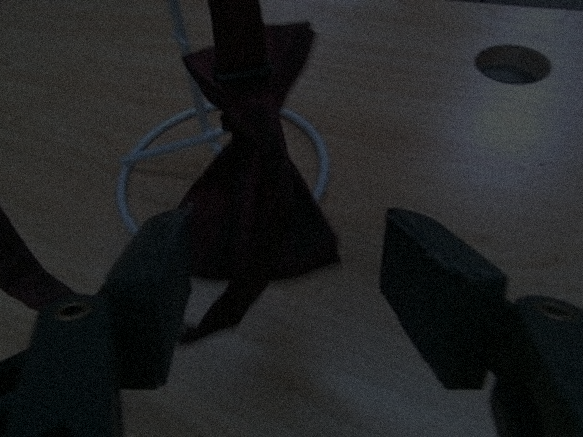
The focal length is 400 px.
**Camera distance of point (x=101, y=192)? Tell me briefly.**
Point (x=101, y=192) sits 0.250 m from the camera.

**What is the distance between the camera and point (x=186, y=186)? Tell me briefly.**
Point (x=186, y=186) appears at a camera distance of 0.249 m.

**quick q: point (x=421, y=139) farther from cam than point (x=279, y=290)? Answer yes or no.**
Yes.

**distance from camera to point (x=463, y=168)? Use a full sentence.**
The distance from the camera to point (x=463, y=168) comes out to 0.245 m.

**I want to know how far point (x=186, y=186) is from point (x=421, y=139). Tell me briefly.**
Straight-line distance, point (x=186, y=186) to point (x=421, y=139): 0.154 m.

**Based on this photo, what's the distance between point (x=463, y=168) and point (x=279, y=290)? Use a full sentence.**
The vector from point (x=463, y=168) to point (x=279, y=290) has a length of 0.134 m.

